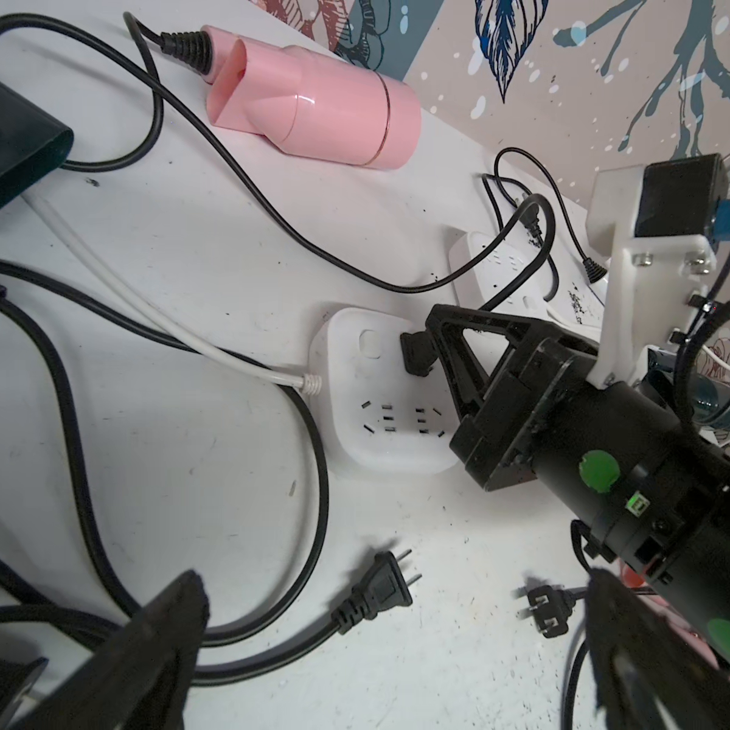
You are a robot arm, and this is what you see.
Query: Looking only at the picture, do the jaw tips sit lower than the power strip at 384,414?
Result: yes
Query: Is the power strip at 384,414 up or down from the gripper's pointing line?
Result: down
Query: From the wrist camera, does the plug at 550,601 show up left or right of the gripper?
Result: right
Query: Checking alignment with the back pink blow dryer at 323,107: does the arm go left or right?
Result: left
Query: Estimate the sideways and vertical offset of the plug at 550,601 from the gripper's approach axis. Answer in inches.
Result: 4.2 in right, 6.8 in down
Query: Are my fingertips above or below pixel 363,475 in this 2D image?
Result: below
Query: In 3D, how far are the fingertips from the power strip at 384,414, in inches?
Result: ~5.8 in
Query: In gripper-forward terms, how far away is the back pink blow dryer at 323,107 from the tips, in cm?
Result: ~27.0 cm
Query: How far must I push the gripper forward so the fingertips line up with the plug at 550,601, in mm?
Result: ~113 mm
